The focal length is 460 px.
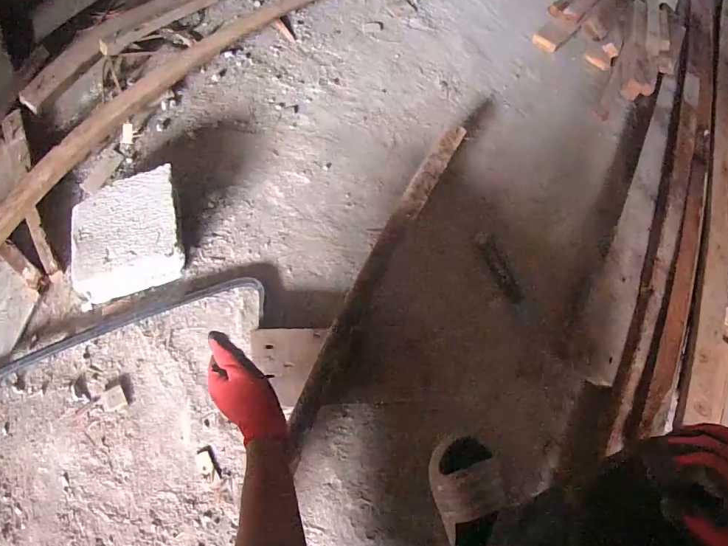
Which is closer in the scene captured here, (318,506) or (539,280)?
(318,506)

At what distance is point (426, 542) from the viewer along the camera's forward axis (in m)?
0.643

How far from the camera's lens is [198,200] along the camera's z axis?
791 mm

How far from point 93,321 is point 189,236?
0.222 metres

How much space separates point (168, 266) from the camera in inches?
27.20

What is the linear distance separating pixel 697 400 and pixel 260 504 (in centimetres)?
75.8

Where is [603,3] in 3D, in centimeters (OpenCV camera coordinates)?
(73.8, -98.5, 122.0)

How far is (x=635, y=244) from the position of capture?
0.872 meters

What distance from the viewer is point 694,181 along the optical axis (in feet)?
3.067

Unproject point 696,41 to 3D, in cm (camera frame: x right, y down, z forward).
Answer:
(120.2, -99.9, 126.8)

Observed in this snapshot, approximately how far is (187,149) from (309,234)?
12.10 inches

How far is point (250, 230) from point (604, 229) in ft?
2.404

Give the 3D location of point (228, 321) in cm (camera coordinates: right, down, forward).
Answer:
(-22.7, 7.2, 72.5)

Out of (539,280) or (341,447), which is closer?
(341,447)

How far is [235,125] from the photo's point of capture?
0.858 meters

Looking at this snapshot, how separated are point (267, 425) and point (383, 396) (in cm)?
30.3

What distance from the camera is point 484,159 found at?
961 millimetres

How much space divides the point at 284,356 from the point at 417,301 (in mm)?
250

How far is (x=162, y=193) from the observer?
0.679 m

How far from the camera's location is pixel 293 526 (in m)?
0.394
